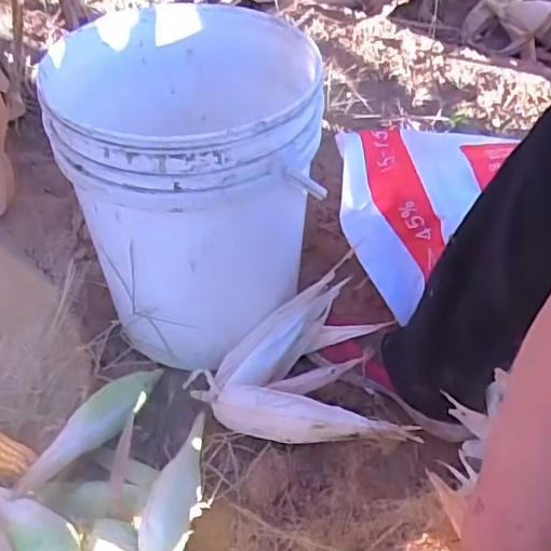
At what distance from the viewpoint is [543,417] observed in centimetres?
34.9

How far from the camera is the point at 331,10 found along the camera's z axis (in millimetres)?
1433

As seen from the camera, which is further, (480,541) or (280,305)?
(280,305)

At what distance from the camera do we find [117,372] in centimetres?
84.7

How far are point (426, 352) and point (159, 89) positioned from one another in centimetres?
49.6

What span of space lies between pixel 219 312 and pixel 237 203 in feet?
0.58

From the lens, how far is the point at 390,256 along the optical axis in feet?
2.65

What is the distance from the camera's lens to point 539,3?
1.51 m

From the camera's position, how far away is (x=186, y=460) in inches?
27.73

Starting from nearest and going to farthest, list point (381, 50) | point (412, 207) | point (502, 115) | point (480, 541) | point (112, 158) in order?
point (480, 541)
point (112, 158)
point (412, 207)
point (502, 115)
point (381, 50)

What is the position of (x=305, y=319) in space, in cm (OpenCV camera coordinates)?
(3.7, 5.5, 76.6)

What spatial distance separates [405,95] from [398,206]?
1.881 ft

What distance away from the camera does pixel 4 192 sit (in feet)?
3.05

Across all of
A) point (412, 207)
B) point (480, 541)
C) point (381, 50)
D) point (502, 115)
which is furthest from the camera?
point (381, 50)

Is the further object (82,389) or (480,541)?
(82,389)

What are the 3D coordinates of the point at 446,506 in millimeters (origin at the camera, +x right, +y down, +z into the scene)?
(167, 225, 599)

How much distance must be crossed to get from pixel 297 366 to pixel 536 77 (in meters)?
0.85

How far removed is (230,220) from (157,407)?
0.33 m

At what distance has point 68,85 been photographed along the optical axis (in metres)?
0.73

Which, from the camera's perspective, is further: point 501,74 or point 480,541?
point 501,74

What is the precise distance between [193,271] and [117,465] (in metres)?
0.24

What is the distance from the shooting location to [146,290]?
716mm

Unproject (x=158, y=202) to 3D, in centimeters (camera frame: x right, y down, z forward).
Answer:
(-11.5, -7.2, 60.2)
